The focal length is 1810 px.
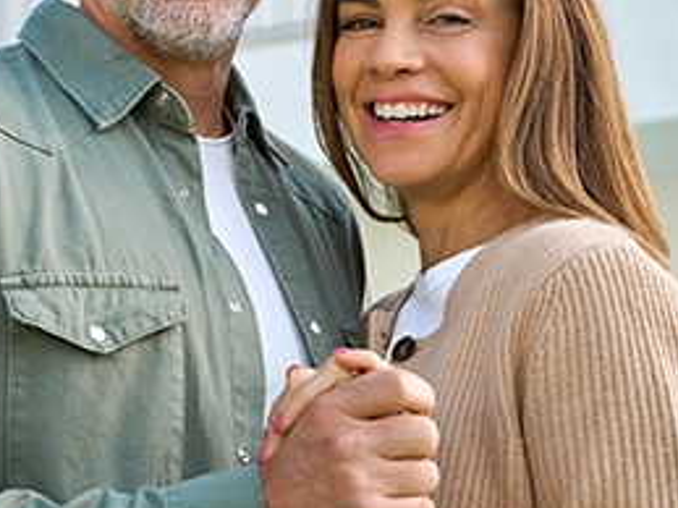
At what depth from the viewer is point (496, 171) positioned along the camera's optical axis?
6.23 ft

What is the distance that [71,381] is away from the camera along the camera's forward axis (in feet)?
5.72

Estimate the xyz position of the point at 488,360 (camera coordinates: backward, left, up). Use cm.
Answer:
(-176, -14, -10)

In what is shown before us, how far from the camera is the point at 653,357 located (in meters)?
1.67

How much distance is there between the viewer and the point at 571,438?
1656 mm

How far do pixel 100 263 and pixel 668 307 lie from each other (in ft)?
1.81

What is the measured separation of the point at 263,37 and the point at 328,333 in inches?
188

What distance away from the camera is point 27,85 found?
6.32 feet

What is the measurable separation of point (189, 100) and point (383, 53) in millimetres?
277

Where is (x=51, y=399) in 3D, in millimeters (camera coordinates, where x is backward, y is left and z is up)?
(-1733, 277, -140)

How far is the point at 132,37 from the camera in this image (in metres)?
2.05

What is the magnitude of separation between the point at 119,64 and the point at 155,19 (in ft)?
0.24

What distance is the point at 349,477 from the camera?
1.54m

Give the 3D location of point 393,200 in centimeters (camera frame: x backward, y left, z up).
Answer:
(-234, -7, 7)

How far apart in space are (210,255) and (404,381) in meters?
0.45

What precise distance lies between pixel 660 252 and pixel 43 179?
0.63 metres

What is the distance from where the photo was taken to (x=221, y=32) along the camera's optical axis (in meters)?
2.06

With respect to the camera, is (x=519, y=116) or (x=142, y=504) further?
(x=519, y=116)

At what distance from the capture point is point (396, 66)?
6.34 ft
